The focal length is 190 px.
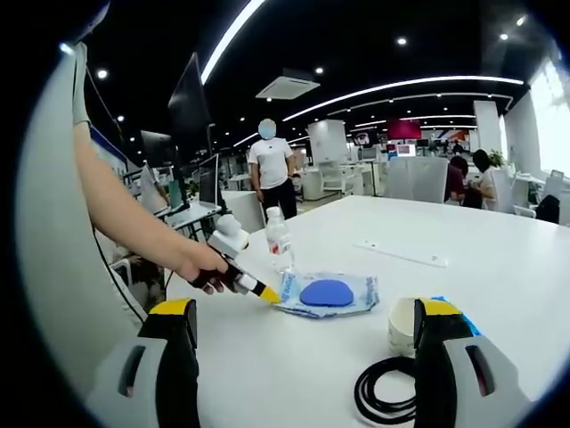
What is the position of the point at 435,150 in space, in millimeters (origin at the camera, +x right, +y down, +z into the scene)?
(3881, -1921, 4177)

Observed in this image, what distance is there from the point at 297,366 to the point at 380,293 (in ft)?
0.74

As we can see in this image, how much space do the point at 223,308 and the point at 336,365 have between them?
285 millimetres

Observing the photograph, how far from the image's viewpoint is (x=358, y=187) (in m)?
3.32

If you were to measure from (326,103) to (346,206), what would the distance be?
4195mm

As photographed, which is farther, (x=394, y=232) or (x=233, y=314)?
(x=394, y=232)

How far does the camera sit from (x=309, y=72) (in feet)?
8.46

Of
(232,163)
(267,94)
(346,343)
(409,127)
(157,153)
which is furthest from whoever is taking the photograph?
(232,163)

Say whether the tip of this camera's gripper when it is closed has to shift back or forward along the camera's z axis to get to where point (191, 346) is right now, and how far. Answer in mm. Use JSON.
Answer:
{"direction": "back", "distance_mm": 66}

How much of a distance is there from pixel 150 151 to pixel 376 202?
179.9cm

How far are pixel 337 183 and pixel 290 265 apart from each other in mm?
2782

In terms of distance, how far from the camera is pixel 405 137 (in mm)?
2679

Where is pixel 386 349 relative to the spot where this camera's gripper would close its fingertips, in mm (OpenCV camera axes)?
(126, 157, 94)

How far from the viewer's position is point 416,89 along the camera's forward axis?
3132 mm

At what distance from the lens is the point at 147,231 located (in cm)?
21.5

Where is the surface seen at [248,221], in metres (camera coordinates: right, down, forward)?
(-0.611, 0.056, 2.183)

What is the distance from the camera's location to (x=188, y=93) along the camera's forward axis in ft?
1.94

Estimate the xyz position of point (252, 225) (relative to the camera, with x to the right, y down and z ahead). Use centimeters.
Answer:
(-57.5, 9.9, 221.2)

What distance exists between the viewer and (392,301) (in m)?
0.32

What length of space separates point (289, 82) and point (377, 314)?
10.910 ft

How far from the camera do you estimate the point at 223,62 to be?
1.90 metres

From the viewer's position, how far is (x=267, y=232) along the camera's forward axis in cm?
46.6

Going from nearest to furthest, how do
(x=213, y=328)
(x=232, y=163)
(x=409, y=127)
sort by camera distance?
(x=213, y=328) < (x=409, y=127) < (x=232, y=163)

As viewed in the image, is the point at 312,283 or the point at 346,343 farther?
the point at 312,283

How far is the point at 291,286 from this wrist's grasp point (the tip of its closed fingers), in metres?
0.32

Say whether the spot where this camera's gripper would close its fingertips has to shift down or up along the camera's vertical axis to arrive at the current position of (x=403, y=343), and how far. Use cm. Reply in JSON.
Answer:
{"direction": "down", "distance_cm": 12.2}

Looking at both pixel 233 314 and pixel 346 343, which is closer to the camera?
pixel 346 343
